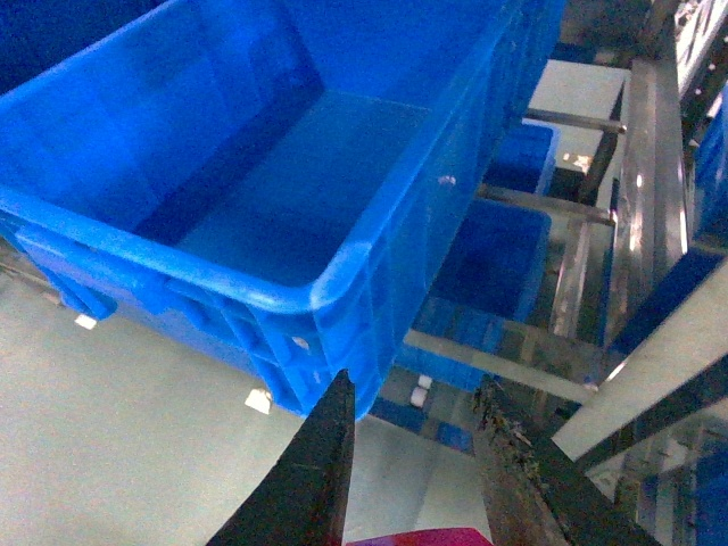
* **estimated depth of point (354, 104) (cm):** 60
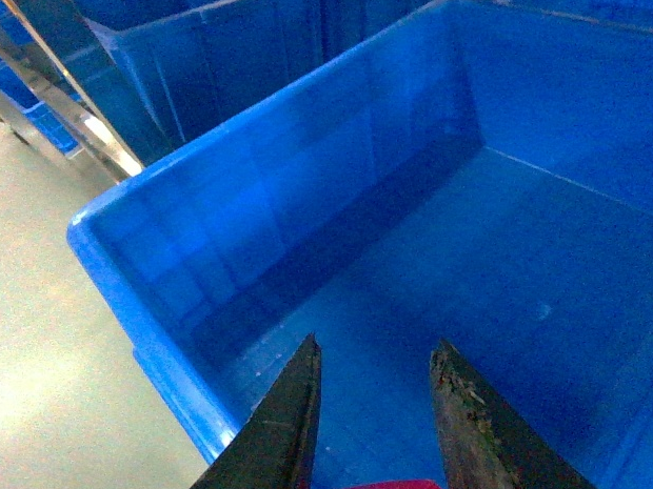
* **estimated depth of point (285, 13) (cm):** 62
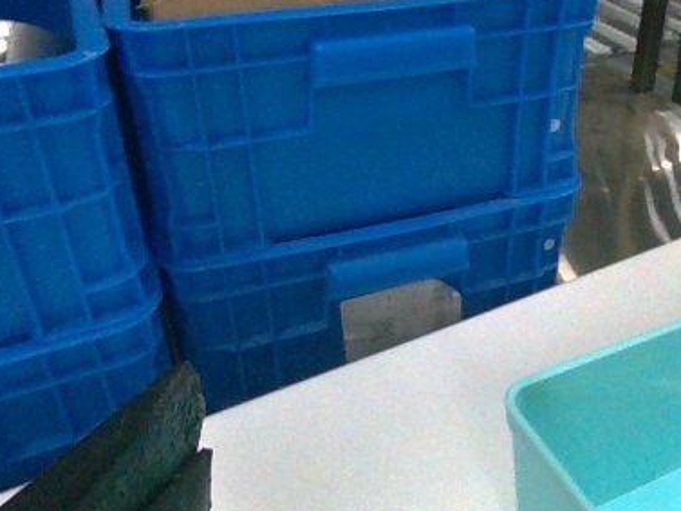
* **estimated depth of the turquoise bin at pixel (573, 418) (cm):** 32
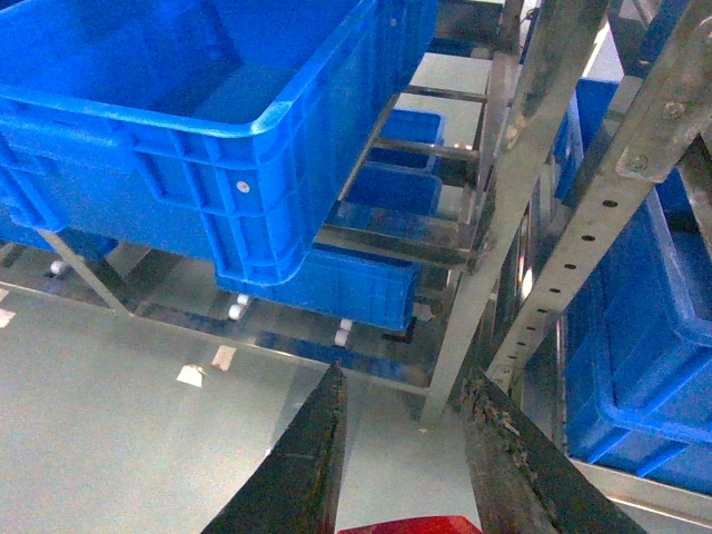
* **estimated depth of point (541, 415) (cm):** 69
